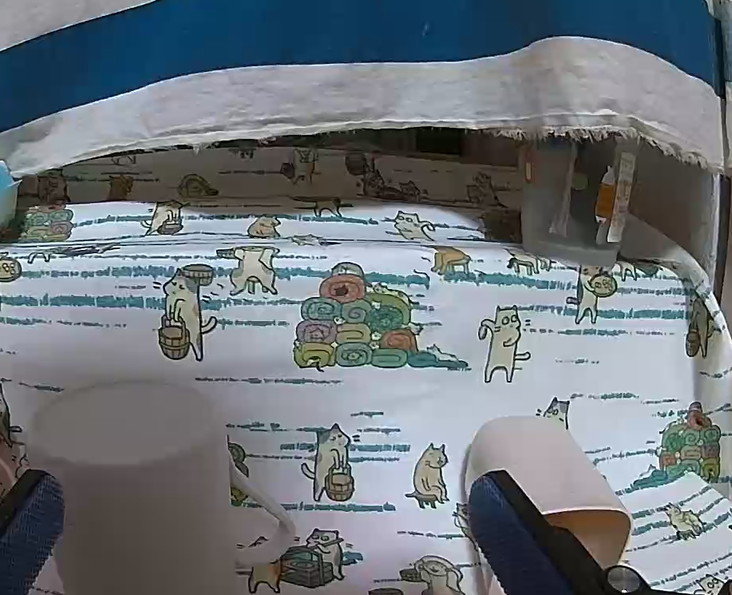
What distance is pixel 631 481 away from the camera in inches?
12.45

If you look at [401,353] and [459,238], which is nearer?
[401,353]

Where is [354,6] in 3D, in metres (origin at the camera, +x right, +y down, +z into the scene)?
(0.001, -0.185, 0.273)

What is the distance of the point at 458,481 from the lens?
30.5 centimetres

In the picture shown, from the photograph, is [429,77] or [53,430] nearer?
[53,430]

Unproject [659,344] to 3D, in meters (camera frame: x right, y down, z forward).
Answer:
(0.232, 0.031, 0.332)

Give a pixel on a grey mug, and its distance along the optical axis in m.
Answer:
(144,528), 0.131 m

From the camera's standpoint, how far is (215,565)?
0.507 ft

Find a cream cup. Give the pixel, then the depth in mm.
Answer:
[548,496], 201 mm

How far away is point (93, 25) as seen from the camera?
26.6cm

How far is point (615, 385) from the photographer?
0.33 metres

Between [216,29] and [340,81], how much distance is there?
8.5cm

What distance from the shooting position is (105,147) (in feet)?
0.98

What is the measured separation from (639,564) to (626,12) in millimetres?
309

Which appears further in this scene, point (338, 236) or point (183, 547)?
point (338, 236)

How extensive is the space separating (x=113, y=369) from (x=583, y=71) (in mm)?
316

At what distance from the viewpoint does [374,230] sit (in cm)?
35.5

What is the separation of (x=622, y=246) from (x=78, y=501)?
15.59 inches

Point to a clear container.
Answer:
(579, 208)

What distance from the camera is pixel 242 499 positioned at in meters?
0.28
